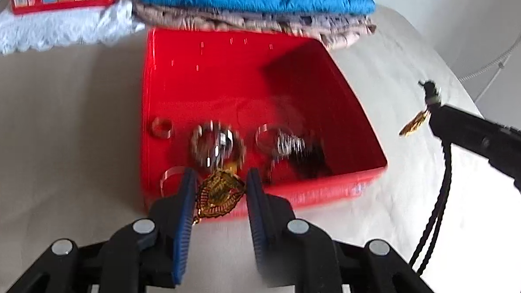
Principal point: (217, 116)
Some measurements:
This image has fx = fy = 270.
- What is the position of the gold pendant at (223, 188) in cm, measured from the camera along the axes x forward, y right, z up?
= (12.1, 0.1, -3.5)
